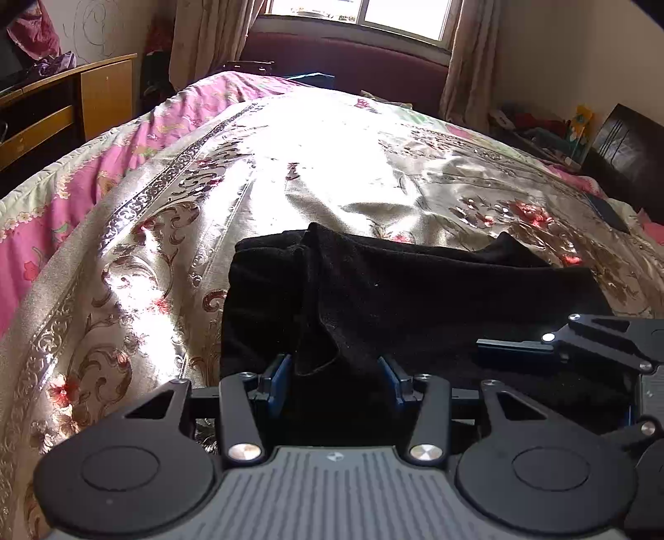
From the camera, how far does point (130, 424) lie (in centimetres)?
6.1

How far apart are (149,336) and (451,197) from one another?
1.485ft

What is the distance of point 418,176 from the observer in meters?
0.485

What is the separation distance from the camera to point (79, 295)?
0.188m

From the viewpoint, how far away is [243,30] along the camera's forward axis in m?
1.398

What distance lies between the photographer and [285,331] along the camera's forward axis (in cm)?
16.5

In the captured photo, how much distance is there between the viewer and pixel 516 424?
6.2cm

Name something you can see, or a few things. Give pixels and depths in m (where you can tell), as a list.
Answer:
- black pants [415, 299]
- floral bedspread [332, 165]: 0.434 m

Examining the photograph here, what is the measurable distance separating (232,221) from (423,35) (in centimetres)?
238.8

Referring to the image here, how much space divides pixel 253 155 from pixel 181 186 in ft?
0.432

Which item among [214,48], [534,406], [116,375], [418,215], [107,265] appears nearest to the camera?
[534,406]

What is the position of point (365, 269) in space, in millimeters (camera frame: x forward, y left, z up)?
(201, -20, 13)

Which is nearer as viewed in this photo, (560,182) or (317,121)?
(317,121)

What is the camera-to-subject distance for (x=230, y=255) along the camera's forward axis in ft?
0.828

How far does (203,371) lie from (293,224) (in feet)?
0.562

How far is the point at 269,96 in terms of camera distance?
76.5 cm

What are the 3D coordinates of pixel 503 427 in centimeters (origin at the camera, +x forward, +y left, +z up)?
(6.2, -4.1, -3.3)

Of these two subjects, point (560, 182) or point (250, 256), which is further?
point (560, 182)
